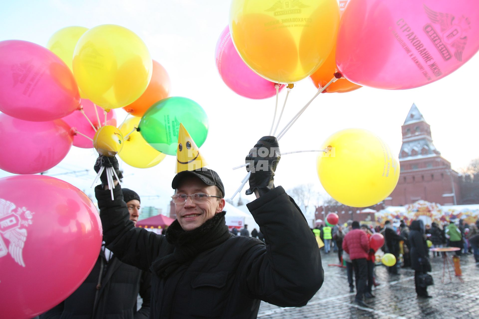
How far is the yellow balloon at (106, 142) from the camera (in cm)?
220.1
